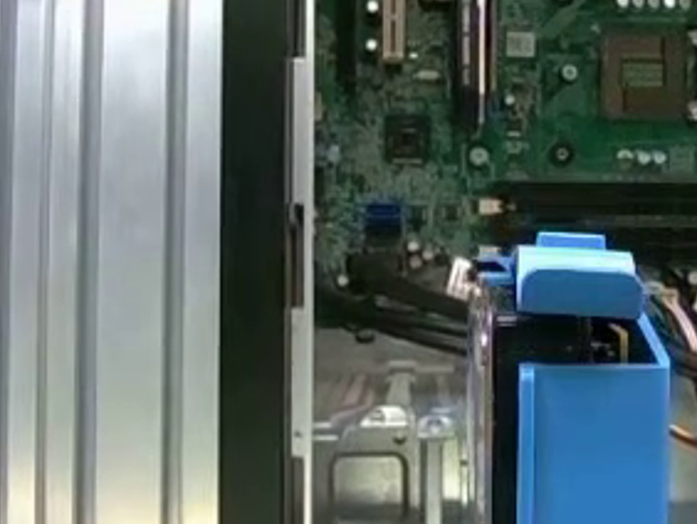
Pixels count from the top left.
(1) Work out how far point [349, 228] is from the camera's viewpoint. [centimeters]
Solution: Point [349, 228] sits 44.8 centimetres from the camera.
(2) Work out how far point [357, 3] is from the camera's viewpoint. [centimeters]
Solution: Point [357, 3] sits 44.3 centimetres from the camera.
(3) Work out how far point [540, 315] is from the camera's viewpoint. [centimeters]
Solution: Point [540, 315] sits 13.4 centimetres from the camera.
(4) Work out how far point [631, 312] is from the camera's viewpoint. [centimeters]
Solution: Point [631, 312] sits 13.0 centimetres from the camera.
(5) Work out how far point [675, 275] is from the camera's viewpoint. [centimeters]
Solution: Point [675, 275] sits 42.9 centimetres from the camera.
(6) Work out how far point [465, 82] is from the camera's viewpoint. [centimeters]
Solution: Point [465, 82] sits 37.4 centimetres from the camera.
(7) Tell me the distance from the viewpoint to point [290, 38]. [centimeters]
Solution: Along the camera's viewing axis, point [290, 38] is 29.7 centimetres out.
(8) Distance, point [675, 275] to point [631, 312] in centimeters?
Solution: The distance separating point [675, 275] and point [631, 312] is roughly 31.8 centimetres.
